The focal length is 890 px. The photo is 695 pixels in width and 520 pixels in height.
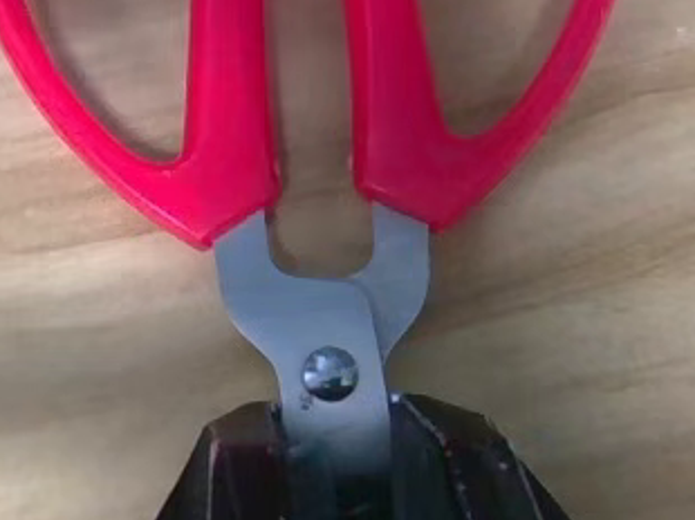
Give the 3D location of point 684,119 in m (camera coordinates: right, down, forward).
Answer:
(0.044, -0.018, 0.124)

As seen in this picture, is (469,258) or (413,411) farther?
(469,258)

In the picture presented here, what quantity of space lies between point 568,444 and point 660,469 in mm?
12

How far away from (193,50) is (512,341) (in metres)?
0.055

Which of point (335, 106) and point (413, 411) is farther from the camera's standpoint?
point (335, 106)

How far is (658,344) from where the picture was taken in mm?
116

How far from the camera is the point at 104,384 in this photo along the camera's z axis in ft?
0.361

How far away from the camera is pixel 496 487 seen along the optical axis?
79 millimetres

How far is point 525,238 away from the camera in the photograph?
11.8 cm

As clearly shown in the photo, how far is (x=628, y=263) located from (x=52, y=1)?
85 mm

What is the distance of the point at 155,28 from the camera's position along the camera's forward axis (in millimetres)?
123

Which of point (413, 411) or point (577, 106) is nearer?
point (413, 411)

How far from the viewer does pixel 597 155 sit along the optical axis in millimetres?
122

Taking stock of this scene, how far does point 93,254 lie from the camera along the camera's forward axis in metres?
0.114

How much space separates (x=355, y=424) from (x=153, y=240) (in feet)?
0.123

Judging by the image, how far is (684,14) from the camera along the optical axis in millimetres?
128

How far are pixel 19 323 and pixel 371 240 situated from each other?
47mm

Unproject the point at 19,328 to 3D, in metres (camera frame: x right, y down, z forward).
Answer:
(-0.043, 0.009, 0.111)

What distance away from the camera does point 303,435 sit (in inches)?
3.85

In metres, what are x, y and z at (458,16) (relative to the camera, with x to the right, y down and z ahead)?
(0.015, -0.033, 0.126)
